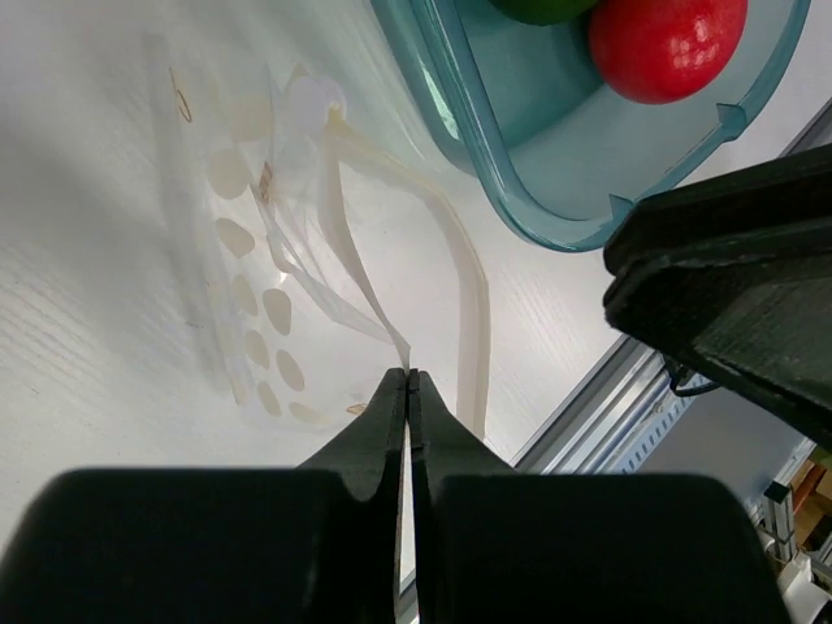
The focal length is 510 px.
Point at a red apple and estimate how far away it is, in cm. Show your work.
Position in the image: (659, 51)
Edge pixels: (592, 52), (733, 52)
Apparent size = 733 - 592 = 141 px
Physical size: about 7.3 cm
Distance from the camera = focal length * physical size / apparent size = 510 * 7.3 / 141 = 26.4 cm
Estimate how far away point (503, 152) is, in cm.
20.4
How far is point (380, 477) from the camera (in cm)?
7.3
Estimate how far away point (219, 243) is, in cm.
23.5
